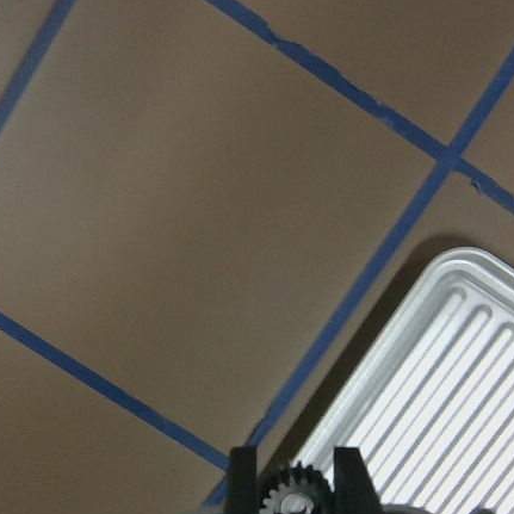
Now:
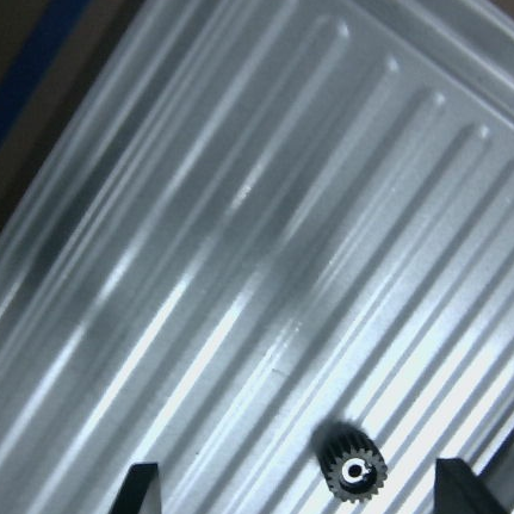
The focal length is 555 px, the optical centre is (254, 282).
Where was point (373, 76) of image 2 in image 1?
[506, 334]
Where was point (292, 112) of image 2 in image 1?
[464, 351]
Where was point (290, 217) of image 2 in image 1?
[460, 401]
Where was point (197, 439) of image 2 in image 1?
hidden
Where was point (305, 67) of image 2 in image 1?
[471, 329]
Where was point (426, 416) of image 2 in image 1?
out of view
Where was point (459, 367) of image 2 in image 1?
out of view
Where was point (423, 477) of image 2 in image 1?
out of view
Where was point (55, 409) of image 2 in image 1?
hidden
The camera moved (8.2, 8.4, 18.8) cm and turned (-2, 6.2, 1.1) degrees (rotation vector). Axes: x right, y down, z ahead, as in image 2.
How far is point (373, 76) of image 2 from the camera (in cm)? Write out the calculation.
Same point in image 1: (506, 334)
Lens distortion: small
With the camera's turn undone = (506, 334) rotated by (2, -6.2, -1.1) degrees = (437, 309)
Parallax in y = 309 - 76 = 233 px
Pixels from centre = 309 - 282 = 27 px
Depth = (focal length * move down - pixels from centre * move ahead) / parallax = (555 * 8.4 - 27 * 18.8) / 233 = (4662 - 507.6) / 233 = 4154.4 / 233 = 17.8 cm
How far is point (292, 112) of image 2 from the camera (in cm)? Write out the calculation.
Same point in image 1: (464, 351)
Lens distortion: small
With the camera's turn undone = (464, 351) rotated by (2, -6.2, -1.1) degrees = (398, 326)
Parallax in y = 326 - 112 = 214 px
Pixels from centre = 326 - 282 = 44 px
Depth = (focal length * move down - pixels from centre * move ahead) / parallax = (555 * 8.4 - 44 * 18.8) / 214 = (4662 - 827.2) / 214 = 3834.8 / 214 = 17.9 cm
